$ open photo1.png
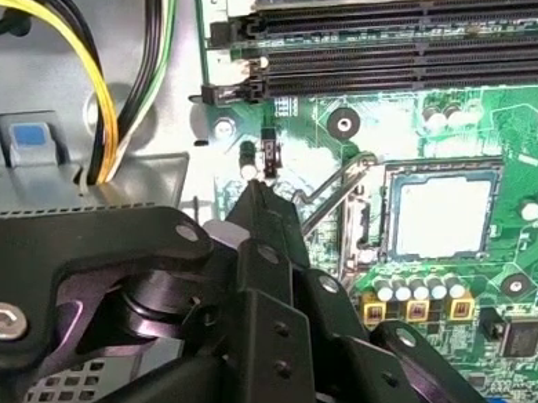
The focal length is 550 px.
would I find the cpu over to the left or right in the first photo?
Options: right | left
right
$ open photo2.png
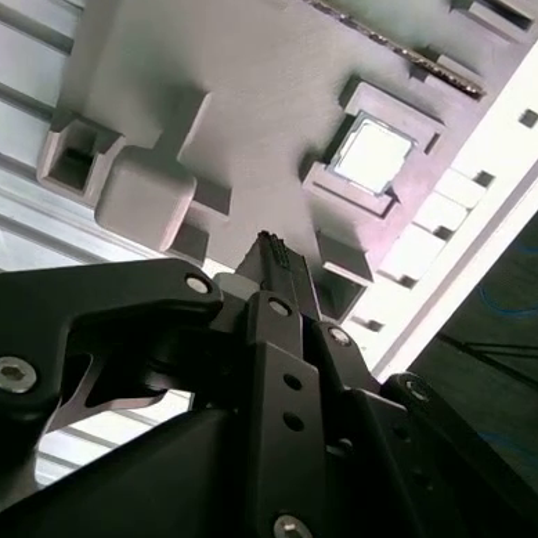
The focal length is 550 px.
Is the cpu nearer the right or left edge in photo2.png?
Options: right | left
right
